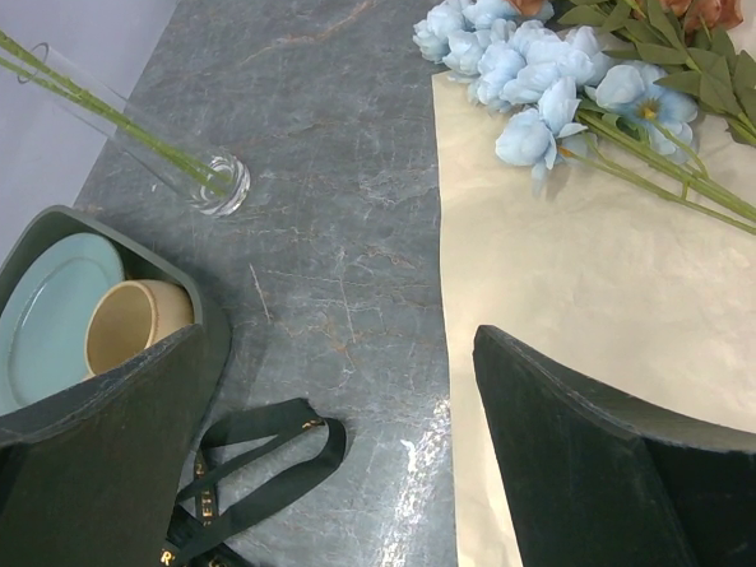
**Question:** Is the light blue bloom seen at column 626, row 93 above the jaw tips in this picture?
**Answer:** Yep.

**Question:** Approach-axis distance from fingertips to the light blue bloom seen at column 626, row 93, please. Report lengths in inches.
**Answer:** Around 8.2 inches forward.

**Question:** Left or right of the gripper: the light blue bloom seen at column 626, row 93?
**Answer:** The light blue bloom seen at column 626, row 93? right.

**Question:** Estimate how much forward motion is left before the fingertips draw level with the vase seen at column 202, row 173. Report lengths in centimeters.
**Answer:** 31.5 centimeters forward.

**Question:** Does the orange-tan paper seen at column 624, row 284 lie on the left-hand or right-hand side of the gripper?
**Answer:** Right, no doubt.

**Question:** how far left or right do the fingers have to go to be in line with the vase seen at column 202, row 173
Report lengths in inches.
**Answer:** Looks like 5.5 inches left.

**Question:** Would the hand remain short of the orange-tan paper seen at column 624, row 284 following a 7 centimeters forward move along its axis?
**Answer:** yep

